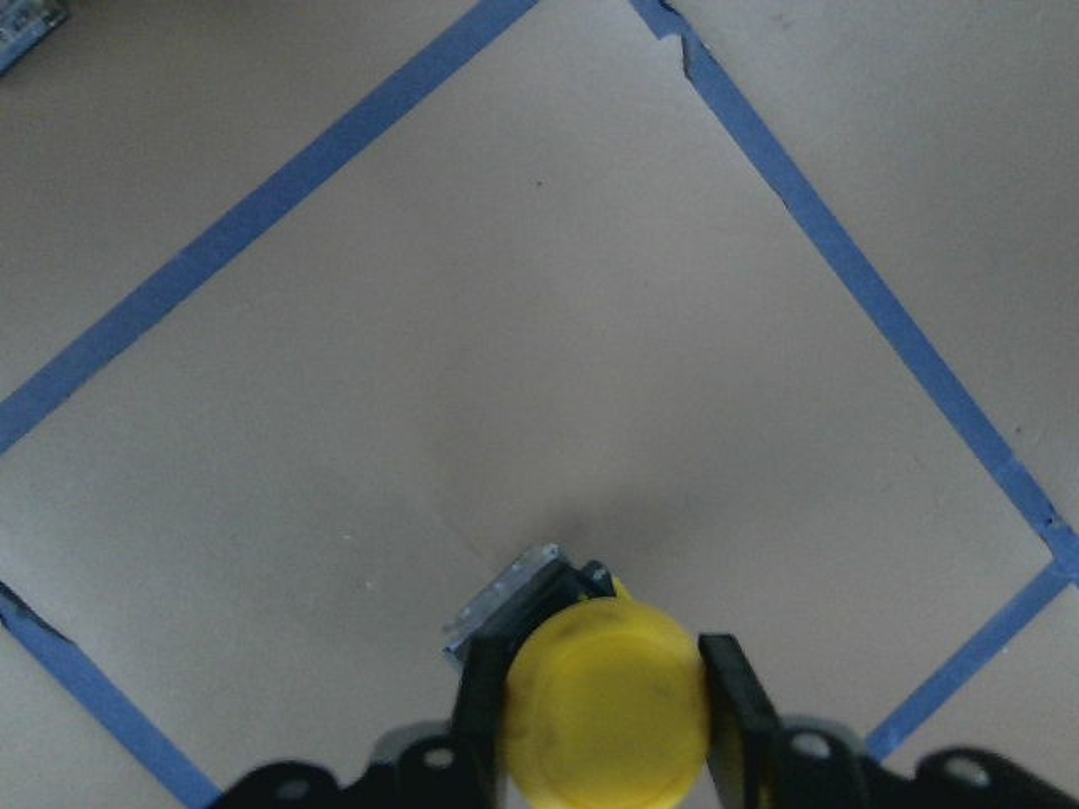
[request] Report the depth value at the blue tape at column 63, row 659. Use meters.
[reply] 0.212 metres.
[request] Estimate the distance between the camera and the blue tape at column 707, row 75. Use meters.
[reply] 0.226 metres.
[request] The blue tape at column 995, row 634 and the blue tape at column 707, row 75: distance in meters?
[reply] 0.194 metres.
